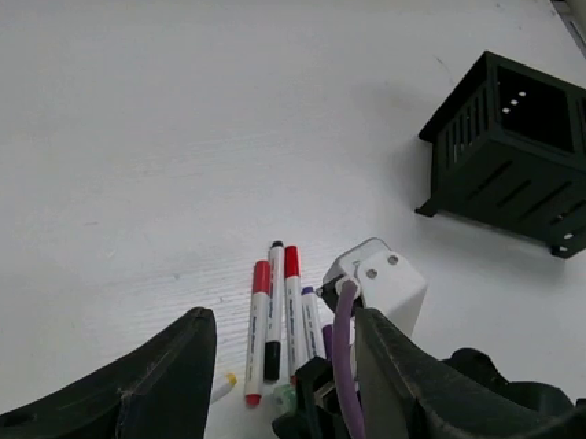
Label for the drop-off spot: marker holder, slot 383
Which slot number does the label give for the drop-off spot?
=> Slot 383
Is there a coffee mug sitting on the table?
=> No, there is no coffee mug in view.
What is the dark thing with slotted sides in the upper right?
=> A black slotted box or holder
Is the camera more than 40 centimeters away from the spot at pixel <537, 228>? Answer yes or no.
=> Yes.
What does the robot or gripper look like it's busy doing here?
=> It seems to be picking up or sorting markers on a white table.
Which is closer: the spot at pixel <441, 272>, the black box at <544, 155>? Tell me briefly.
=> The black box at <544, 155> is closer.
